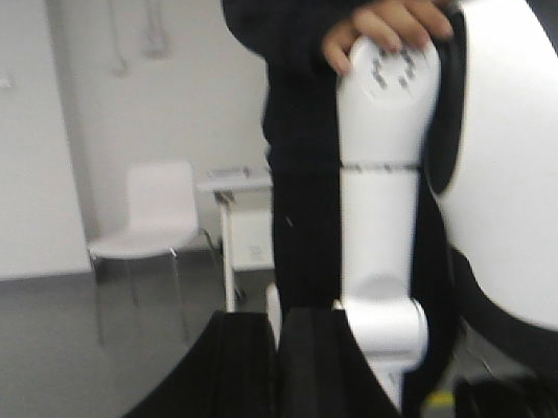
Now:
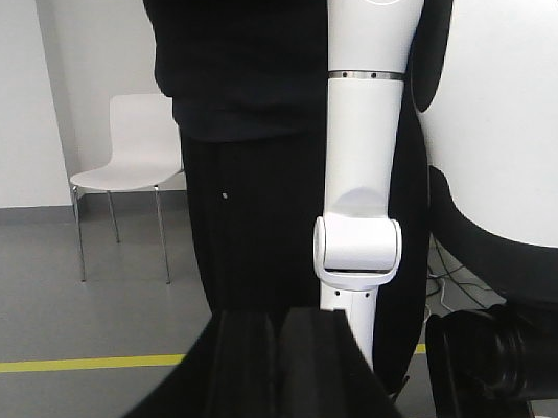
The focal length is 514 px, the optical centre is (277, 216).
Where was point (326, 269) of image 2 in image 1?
hidden
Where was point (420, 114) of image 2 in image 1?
[438, 200]
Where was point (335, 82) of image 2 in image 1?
[348, 174]
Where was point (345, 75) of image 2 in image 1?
[358, 168]
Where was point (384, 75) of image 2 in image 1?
[397, 168]
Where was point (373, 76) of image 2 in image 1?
[386, 169]
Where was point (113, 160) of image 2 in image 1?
[130, 226]
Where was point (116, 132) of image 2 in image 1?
[133, 198]
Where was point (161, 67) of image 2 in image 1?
moved
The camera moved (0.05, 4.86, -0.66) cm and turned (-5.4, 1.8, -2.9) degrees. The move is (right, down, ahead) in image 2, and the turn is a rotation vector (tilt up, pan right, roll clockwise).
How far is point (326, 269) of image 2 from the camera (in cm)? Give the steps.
Same point in image 1: hidden, so can't triangulate
Depth by eye ≈ 59.4 cm
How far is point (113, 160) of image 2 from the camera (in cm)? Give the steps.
Same point in image 1: (130, 226)
Lens distortion: small
Without the rotation = (130, 226) rotated by (5.4, -1.8, 2.9) degrees = (113, 169)
Shift in y = 169 - 160 = 9 px, too small to triangulate
Depth by eye ≈ 265.5 cm
